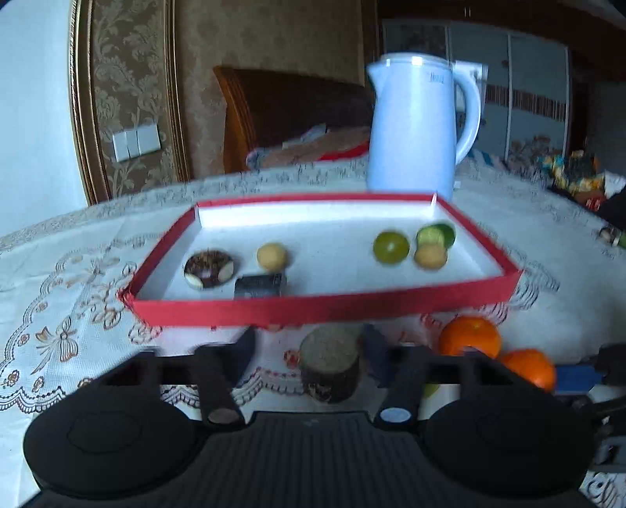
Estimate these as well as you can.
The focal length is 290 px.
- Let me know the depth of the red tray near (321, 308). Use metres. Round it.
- About 0.20 metres.
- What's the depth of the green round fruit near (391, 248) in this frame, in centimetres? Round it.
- Looks like 26 centimetres.
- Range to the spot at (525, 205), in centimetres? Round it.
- Estimated at 44 centimetres.
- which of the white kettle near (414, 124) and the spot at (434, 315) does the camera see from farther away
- The white kettle near (414, 124) is further away.
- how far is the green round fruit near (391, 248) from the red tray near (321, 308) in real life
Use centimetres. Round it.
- They're about 10 centimetres apart.
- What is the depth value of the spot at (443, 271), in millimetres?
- That's 261 millimetres.
